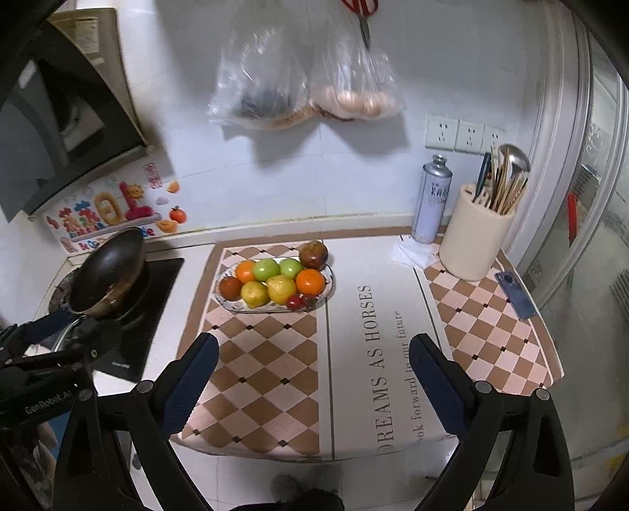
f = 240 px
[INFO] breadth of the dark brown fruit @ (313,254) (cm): 6
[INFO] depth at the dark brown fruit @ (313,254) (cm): 51
